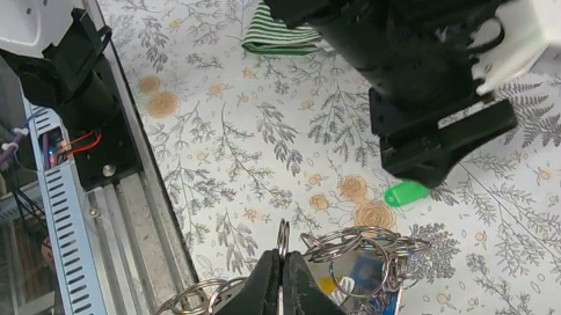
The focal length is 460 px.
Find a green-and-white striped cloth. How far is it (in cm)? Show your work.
Location: (267, 35)
Endpoints: (250, 24), (307, 53)
Span in the image = √((307 − 250)² + (53 − 24)²) = 64 px
Real span ≈ 8.2 cm
Depth = focal length × real span / span in the image = 460 × 8.2 / 64 = 58.9 cm
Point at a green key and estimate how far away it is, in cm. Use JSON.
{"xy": [406, 191], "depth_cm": 45.4}
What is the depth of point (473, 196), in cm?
44.7
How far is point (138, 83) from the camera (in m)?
0.571
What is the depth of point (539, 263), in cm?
41.0
